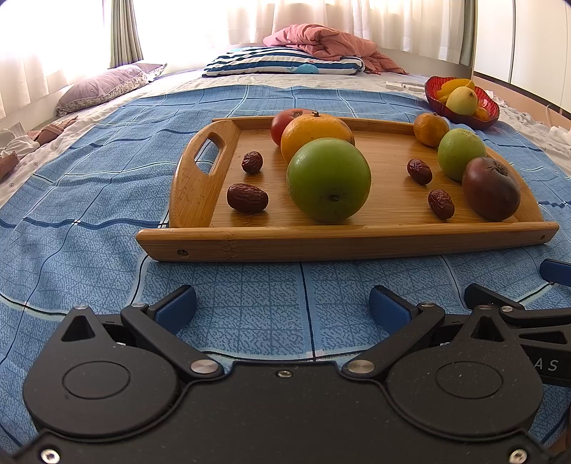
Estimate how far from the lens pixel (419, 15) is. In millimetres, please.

1143 mm

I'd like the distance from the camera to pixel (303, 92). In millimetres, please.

567 mm

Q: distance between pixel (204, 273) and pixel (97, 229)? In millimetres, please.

129 mm

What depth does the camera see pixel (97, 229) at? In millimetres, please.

199 mm

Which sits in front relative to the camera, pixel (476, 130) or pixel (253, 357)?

pixel (253, 357)

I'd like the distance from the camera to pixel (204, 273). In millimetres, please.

160 mm

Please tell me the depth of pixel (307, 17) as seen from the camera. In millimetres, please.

1236 mm

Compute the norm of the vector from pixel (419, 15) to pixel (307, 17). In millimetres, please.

747 mm

